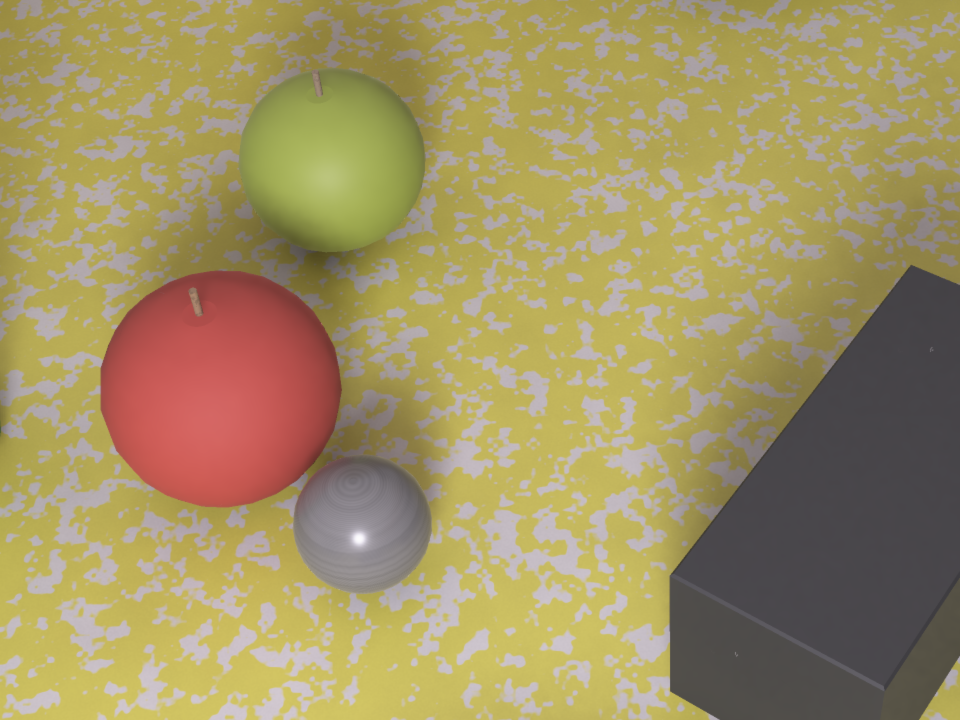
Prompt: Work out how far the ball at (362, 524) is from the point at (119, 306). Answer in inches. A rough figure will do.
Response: 7 inches

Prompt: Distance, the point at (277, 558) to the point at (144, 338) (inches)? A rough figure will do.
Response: 3 inches

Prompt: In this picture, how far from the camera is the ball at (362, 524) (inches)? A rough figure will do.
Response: 21 inches

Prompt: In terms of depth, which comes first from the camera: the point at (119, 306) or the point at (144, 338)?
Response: the point at (144, 338)

